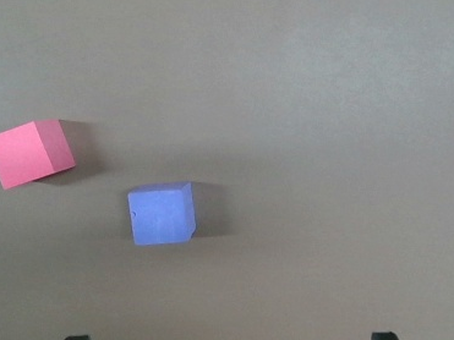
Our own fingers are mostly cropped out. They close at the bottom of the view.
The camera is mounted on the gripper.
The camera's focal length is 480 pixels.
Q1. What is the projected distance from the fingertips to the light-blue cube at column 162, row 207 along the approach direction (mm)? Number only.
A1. 343

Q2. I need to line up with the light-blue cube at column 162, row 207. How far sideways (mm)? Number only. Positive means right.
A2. -96

